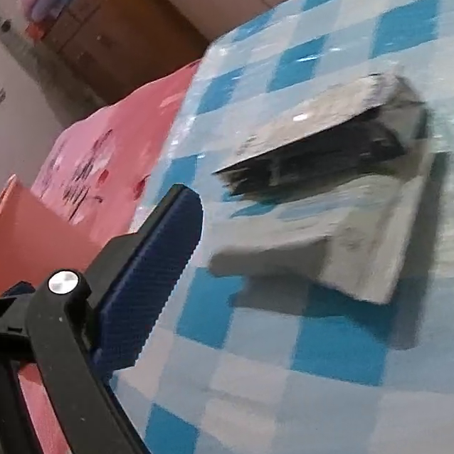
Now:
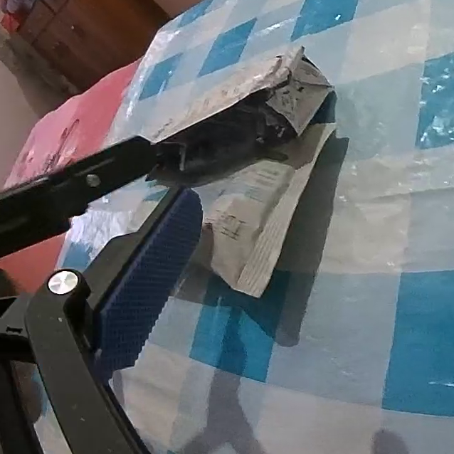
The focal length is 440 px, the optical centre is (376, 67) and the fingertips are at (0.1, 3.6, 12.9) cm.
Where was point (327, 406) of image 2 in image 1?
[449, 400]
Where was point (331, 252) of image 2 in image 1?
[443, 258]
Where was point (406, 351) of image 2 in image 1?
out of view
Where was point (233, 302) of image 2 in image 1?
[339, 311]
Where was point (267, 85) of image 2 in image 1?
[379, 102]
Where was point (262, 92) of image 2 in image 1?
[374, 110]
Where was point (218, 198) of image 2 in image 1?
[327, 211]
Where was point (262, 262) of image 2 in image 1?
[383, 271]
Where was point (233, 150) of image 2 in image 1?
[334, 165]
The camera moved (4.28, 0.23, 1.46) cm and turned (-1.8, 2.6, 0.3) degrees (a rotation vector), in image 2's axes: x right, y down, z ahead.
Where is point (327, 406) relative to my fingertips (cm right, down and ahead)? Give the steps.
Match in image 1: (449, 400)
Lens distortion: too large to triangulate
Depth by eye ≈ 13.0 cm
Right of the camera ≈ -1.8 cm
Down from the camera ≈ 12.9 cm
From the fingertips = (right, down, depth) − fingertips = (-1.8, 12.9, 13.0) − (0.1, 3.6, 12.9) = (-1.9, 9.3, 0.1) cm
Between the fingers? no
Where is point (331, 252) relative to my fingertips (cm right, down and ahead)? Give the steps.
Match in image 1: (443, 258)
Lens distortion: too large to triangulate
Depth by eye ≈ 17.9 cm
Right of the camera ≈ -1.9 cm
Down from the camera ≈ 8.1 cm
From the fingertips = (right, down, depth) − fingertips = (-1.9, 8.1, 17.9) − (0.1, 3.6, 12.9) = (-2.0, 4.5, 5.0) cm
Between the fingers? no
